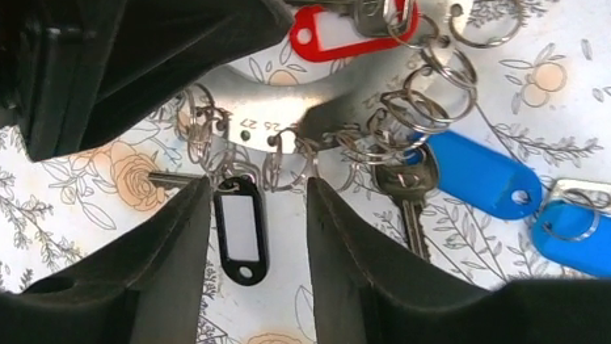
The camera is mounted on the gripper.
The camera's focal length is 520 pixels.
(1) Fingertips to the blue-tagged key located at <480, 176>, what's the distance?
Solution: 8.6cm
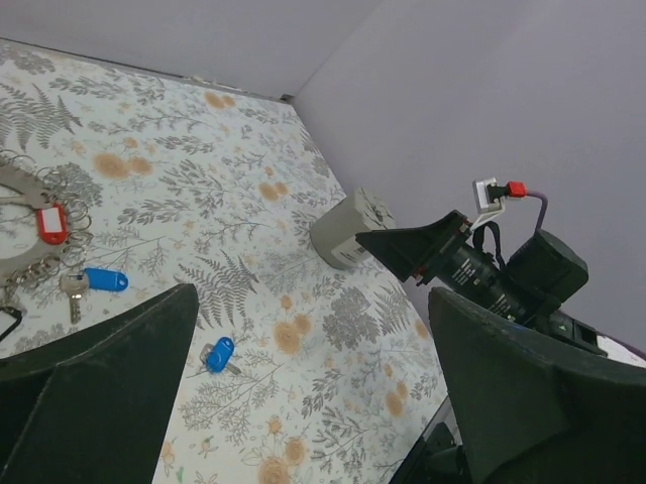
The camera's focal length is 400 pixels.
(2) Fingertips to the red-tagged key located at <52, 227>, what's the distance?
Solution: 36.0cm
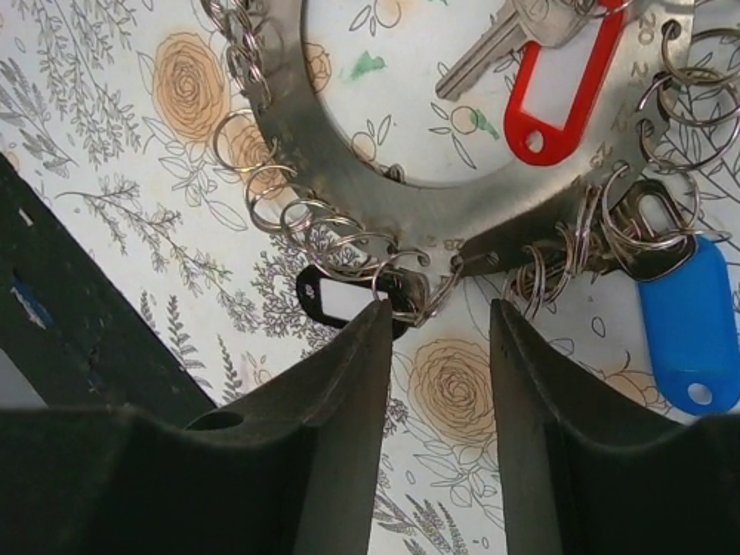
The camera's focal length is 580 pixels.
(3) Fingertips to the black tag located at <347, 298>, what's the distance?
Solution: 6.1cm
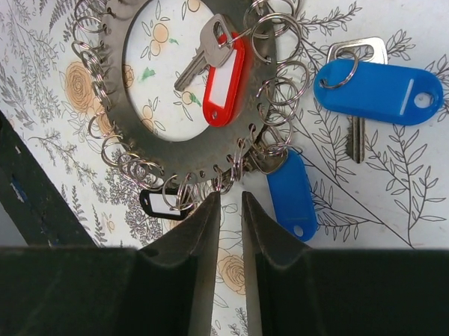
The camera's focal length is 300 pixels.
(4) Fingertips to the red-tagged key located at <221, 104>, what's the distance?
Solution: 4.9cm
